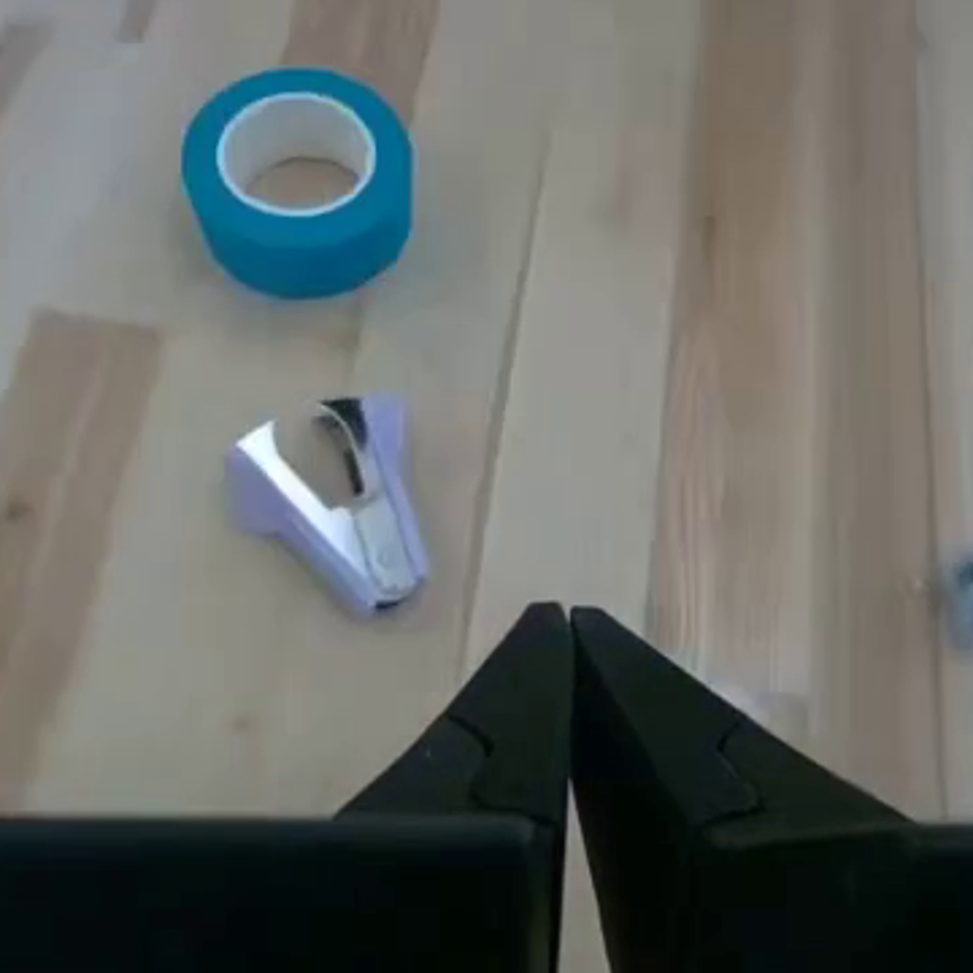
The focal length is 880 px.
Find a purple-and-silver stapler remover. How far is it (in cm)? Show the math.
Position in the image: (355, 539)
Opposite edges: (238, 523), (409, 499)
Size in the image = sqrt((409 - 238)**2 + (523 - 499)**2) = 173 px
True size ~ 4.5 cm
Depth = focal length * true size / size in the image = 880 * 4.5 / 173 = 22.9 cm
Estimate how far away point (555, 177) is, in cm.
27.2
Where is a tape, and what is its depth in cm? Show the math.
Position in the image: (295, 112)
Opposite edges: (297, 68), (297, 295)
Size in the image = 295 - 68 = 227 px
True size ~ 6.5 cm
Depth = focal length * true size / size in the image = 880 * 6.5 / 227 = 25.2 cm
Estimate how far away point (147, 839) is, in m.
0.034
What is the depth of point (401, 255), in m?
0.258
